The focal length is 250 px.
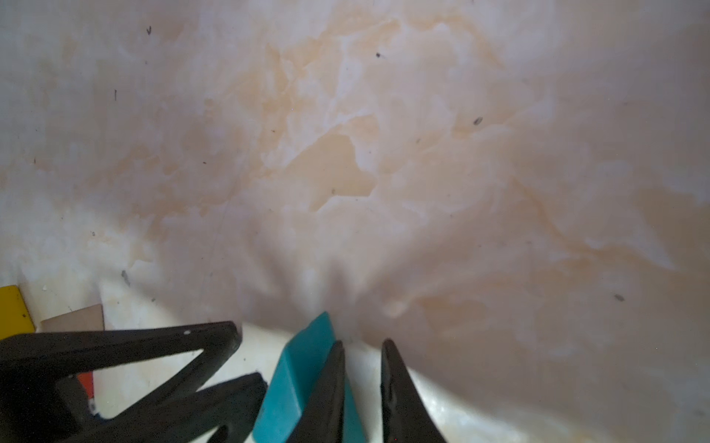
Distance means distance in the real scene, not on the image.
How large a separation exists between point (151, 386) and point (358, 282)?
0.171 m

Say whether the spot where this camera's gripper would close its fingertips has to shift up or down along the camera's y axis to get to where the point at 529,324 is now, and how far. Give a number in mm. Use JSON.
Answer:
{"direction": "up", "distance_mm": 18}

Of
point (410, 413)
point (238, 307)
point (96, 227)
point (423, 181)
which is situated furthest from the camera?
point (96, 227)

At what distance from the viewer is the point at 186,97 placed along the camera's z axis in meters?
0.138

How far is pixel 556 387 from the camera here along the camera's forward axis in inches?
3.16

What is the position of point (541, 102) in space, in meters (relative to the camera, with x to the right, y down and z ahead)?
(0.058, -0.034, 0.078)

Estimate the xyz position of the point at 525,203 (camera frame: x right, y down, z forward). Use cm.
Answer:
(5.5, -0.4, 8.1)

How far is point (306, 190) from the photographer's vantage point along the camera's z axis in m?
0.112

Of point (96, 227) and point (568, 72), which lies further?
point (96, 227)

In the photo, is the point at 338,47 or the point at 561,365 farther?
the point at 338,47

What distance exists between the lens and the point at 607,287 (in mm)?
74

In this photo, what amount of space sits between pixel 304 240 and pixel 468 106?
82 mm

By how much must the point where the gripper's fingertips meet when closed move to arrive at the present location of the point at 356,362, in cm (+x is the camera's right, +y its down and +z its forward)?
(0.0, 0.7, 1.2)

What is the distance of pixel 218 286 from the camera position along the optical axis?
0.448 ft

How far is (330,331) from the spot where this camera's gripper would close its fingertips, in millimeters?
17

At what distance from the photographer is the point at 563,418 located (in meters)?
0.080

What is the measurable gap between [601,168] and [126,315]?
263mm

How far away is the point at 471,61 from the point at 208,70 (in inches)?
5.03

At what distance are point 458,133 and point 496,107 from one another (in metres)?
0.013

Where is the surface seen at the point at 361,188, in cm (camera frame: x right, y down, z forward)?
(0.2, -1.1, 10.2)

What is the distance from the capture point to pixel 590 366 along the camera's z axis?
0.077 meters

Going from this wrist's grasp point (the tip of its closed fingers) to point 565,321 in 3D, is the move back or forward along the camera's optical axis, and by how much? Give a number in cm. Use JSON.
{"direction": "back", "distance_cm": 1.7}

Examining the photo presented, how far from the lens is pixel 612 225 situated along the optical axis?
0.239 ft

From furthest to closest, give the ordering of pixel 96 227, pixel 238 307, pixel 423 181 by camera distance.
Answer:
1. pixel 96 227
2. pixel 238 307
3. pixel 423 181

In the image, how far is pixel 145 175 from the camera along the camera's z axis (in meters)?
0.155
